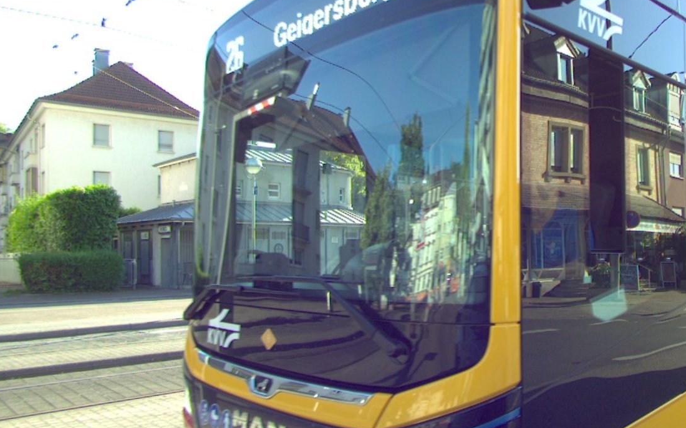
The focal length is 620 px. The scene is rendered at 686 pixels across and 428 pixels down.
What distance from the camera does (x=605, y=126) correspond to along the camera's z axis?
10.6 ft

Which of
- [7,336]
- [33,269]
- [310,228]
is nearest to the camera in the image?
[310,228]

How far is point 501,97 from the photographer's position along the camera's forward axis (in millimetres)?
2240

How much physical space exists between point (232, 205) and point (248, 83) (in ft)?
3.39

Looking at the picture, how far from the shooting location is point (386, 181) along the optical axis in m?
3.56

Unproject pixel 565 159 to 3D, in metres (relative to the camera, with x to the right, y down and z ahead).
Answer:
(1.29, -0.31, 3.51)

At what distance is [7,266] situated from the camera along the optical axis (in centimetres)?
2432

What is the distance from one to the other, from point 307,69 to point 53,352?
23.9 feet

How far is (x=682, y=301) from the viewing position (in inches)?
123

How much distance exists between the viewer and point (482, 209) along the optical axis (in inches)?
91.1

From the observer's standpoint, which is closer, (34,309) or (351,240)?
(351,240)

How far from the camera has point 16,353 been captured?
8.76 meters

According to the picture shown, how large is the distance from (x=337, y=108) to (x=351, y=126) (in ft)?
0.41

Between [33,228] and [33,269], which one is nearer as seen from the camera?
[33,269]

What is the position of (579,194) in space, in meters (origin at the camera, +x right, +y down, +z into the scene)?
(1.32, -0.10, 3.38)

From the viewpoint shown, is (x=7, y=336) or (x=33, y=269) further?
(x=33, y=269)

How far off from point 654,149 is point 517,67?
5.76 metres

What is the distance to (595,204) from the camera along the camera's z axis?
330cm

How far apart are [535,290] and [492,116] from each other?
1095mm

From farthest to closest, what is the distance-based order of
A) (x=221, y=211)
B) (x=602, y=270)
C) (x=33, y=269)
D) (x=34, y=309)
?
(x=33, y=269)
(x=34, y=309)
(x=221, y=211)
(x=602, y=270)

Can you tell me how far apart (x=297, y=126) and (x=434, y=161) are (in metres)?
1.65

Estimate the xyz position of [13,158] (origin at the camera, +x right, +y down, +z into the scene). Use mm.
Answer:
(-27595, -4442, 54307)

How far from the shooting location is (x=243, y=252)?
433 cm
